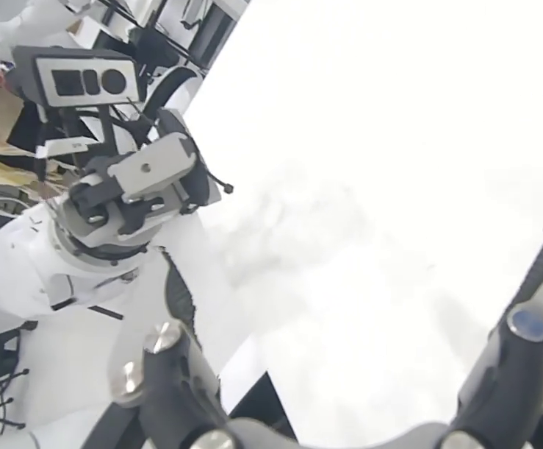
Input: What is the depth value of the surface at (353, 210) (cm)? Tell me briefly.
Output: The surface at (353, 210) appears at a camera distance of 30.2 cm.
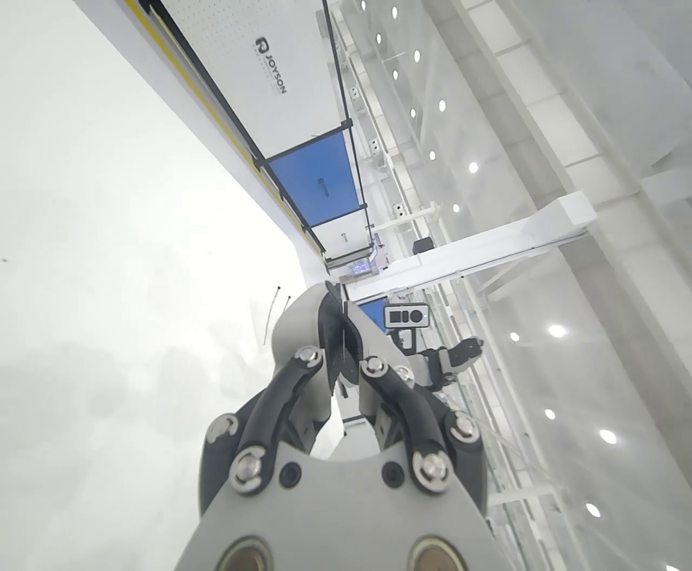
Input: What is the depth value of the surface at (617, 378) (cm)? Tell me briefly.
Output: The surface at (617, 378) appears at a camera distance of 257.4 cm.
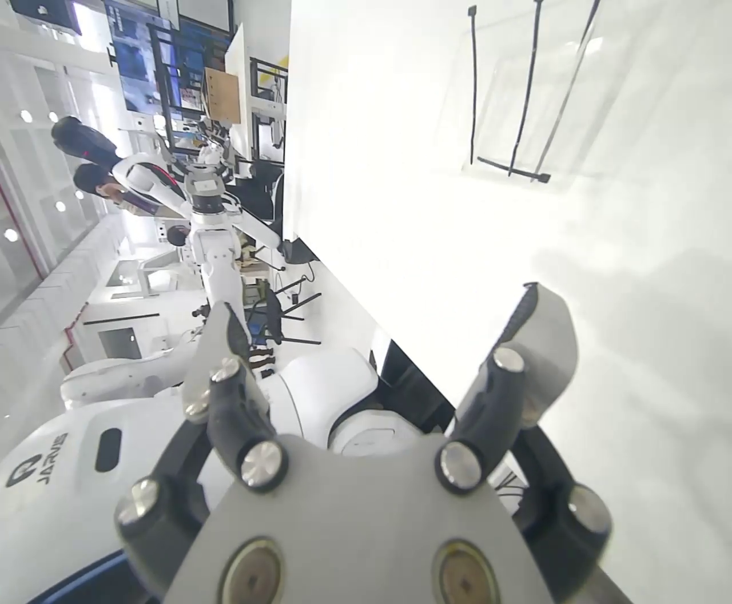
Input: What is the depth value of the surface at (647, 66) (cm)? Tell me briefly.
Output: The surface at (647, 66) appears at a camera distance of 13.9 cm.
